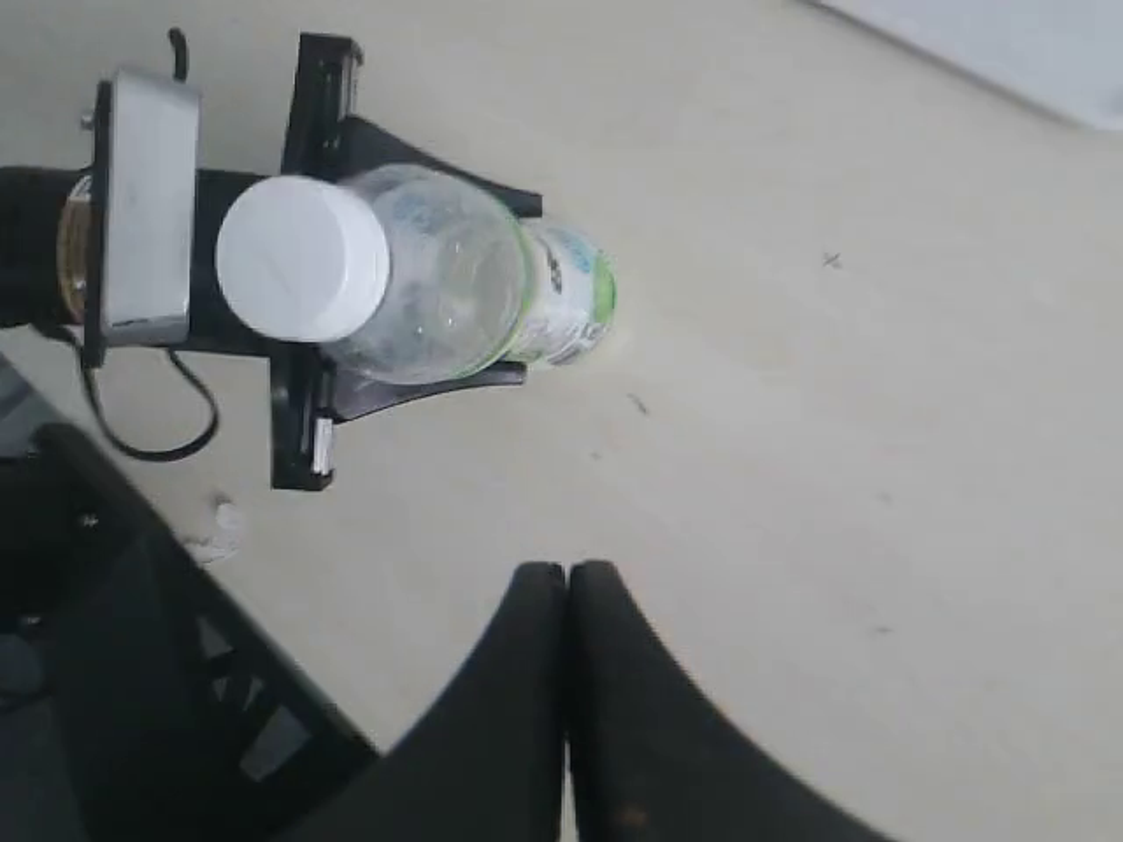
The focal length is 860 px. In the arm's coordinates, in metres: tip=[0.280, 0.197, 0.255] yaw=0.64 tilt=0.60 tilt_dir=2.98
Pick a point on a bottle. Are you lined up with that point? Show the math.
Bottle: at (395, 267)
Going straight down, the gripper lands at: (824, 505)
Offset right in the image ≈ -0.085 m
Offset up in the image ≈ 0.071 m
Image right, in the arm's axes = (cos(yaw), sin(yaw)) = (cos(0.64), sin(0.64)) = (0.802, 0.597)
Image up, in the arm's axes = (-sin(yaw), cos(yaw)) = (-0.597, 0.802)
Move = offset right × image right + offset up × image up = -0.085 × (0.802, 0.597) + 0.071 × (-0.597, 0.802) = (-0.111, 0.006) m
New position = tip + move = (0.280, 0.197) + (-0.111, 0.006) = (0.169, 0.203) m
Distance to move = √((-0.111)² + 0.006²) = 0.111 m
Lined up (within 0.02 m)? 0.111 ≥ 0.02, so no
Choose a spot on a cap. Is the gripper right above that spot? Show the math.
Cap: at (302, 258)
Going straight down, the gripper lands at: (824, 505)
Offset right in the image ≈ -0.094 m
Offset up in the image ≈ 0.068 m
Image right, in the arm's axes = (cos(yaw), sin(yaw)) = (cos(0.64), sin(0.64)) = (0.802, 0.597)
Image up, in the arm's axes = (-sin(yaw), cos(yaw)) = (-0.597, 0.802)
Move = offset right × image right + offset up × image up = -0.094 × (0.802, 0.597) + 0.068 × (-0.597, 0.802) = (-0.116, -0.002) m
New position = tip + move = (0.280, 0.197) + (-0.116, -0.002) = (0.164, 0.195) m
Distance to move = √((-0.116)² + (-0.002)²) = 0.116 m
Lined up (within 0.02 m)? 0.116 ≥ 0.02, so no
